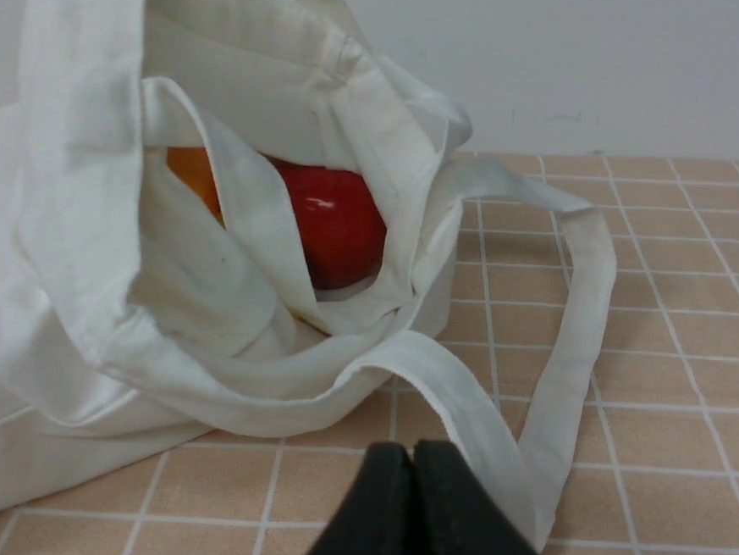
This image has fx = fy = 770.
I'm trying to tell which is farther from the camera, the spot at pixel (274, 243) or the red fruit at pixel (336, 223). The red fruit at pixel (336, 223) is further away.
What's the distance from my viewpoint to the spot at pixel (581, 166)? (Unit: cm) The camera is 60 cm from the spot at pixel (581, 166).
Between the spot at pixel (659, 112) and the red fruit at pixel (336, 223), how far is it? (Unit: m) Best guess: 0.33 m.
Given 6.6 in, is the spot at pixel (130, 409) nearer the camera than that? no
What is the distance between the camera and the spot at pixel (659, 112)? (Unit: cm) That's 59 cm.
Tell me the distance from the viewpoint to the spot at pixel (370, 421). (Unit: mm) The camera is 357 mm from the spot at pixel (370, 421).
